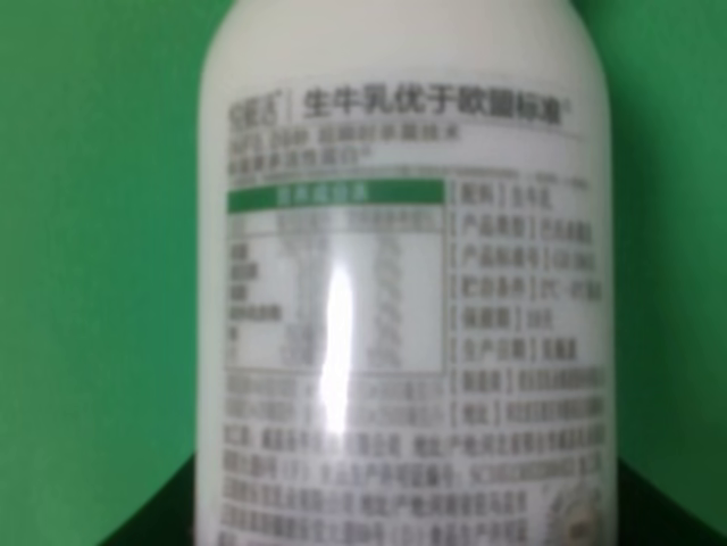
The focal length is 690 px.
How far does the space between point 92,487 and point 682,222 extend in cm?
15.7

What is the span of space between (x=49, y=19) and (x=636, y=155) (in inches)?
5.16

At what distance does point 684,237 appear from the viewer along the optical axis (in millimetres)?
159

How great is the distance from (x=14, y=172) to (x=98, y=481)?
0.079m

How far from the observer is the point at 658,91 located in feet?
0.502

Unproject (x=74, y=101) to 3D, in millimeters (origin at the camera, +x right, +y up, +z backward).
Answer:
(-64, 38, -154)

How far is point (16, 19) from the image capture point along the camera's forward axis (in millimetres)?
150

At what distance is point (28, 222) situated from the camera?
16.0cm

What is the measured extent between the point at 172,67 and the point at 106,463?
98 millimetres

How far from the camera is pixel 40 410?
172 millimetres

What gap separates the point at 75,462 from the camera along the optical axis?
17.5cm

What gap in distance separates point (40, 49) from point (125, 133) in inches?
0.96

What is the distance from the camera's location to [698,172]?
0.157 metres

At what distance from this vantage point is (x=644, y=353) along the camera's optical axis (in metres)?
0.164

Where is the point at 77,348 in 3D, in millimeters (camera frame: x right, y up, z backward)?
(-69, -18, -168)

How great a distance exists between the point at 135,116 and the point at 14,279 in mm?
49

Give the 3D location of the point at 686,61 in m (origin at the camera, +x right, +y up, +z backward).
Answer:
(0.069, 0.046, -0.151)

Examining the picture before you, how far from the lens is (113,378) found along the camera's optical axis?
170 mm
